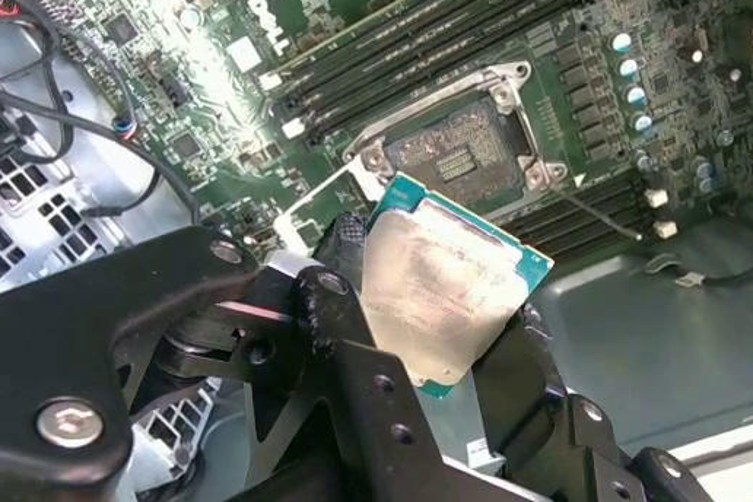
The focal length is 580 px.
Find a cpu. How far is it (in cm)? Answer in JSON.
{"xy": [442, 288], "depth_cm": 14.2}
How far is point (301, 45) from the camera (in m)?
0.27
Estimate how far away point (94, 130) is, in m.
0.28
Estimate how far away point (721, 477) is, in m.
0.22
